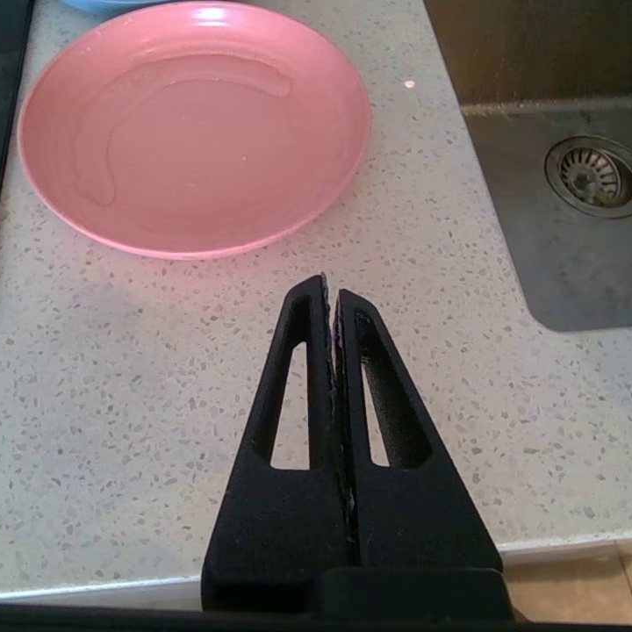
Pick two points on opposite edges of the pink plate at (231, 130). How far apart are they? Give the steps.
Actual size ≈ 20.5 cm
Opposite edges: (18, 130), (369, 130)
Apparent size = 369 − 18 = 351 px
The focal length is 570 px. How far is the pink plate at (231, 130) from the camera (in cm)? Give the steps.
Depth = focal length × actual size ÷ apparent size = 570 × 20.5 ÷ 351 = 33.3 cm
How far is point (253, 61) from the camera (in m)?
0.389
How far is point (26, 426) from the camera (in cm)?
27.5
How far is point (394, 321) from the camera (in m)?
0.301
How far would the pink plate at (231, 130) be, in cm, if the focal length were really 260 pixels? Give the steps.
Depth = focal length × actual size ÷ apparent size = 260 × 20.5 ÷ 351 = 15.2 cm
